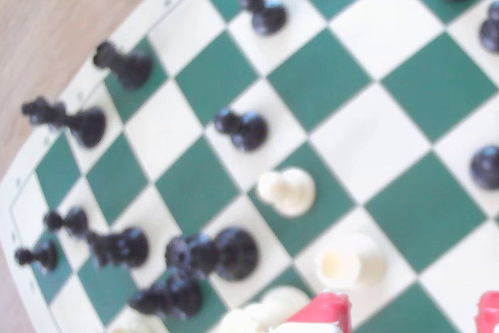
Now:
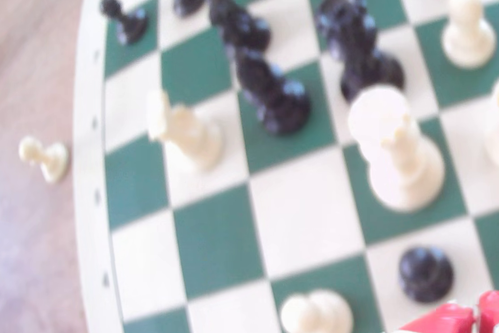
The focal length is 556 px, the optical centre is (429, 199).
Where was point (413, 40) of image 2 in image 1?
[250, 206]
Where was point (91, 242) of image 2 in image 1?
out of view
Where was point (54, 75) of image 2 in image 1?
[9, 306]
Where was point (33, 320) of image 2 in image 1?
out of view
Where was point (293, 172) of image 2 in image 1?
out of view
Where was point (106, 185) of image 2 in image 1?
out of view
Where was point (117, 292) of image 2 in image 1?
out of view
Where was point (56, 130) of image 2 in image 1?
out of view
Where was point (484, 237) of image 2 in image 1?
out of view
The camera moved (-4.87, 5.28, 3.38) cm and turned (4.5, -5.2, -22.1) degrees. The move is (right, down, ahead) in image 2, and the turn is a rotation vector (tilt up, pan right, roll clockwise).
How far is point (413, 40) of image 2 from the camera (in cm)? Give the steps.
Same point in image 1: (250, 206)
Lens distortion: too large to triangulate
Estimated depth ≈ 19.7 cm
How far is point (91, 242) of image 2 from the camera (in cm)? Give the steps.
Same point in image 1: out of view, so can't triangulate
Estimated depth ≈ 19.4 cm
